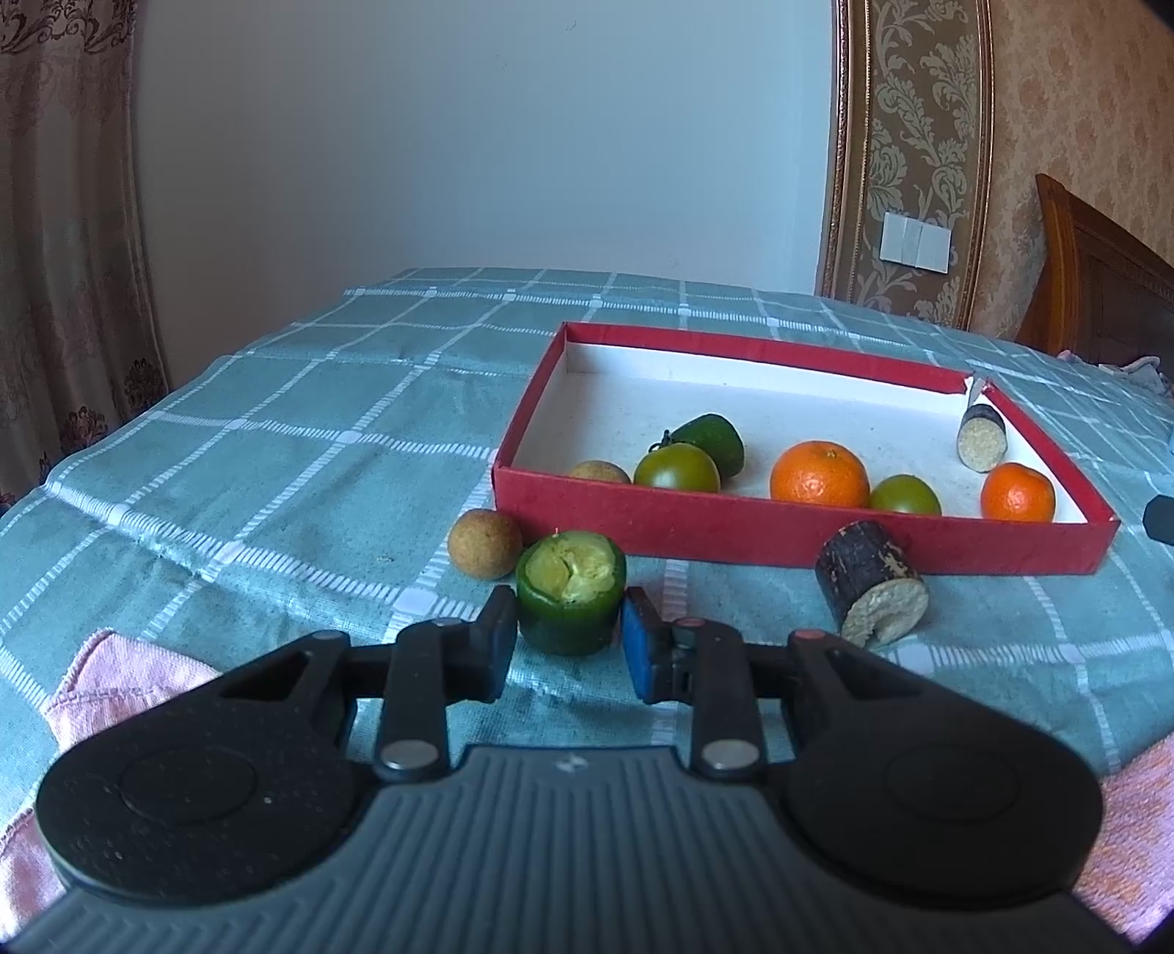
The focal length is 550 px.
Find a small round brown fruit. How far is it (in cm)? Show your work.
Pixel: (485, 542)
Opposite edges: (473, 578), (495, 511)
Size in pixels = sqrt((495 - 473)^2 + (578 - 511)^2) = 71 px
Actual size: about 2.5 cm
Distance = focal length * actual size / size in pixels = 550 * 2.5 / 71 = 19.4 cm
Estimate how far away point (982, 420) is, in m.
0.262
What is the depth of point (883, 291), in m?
0.850
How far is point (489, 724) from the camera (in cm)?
14.4
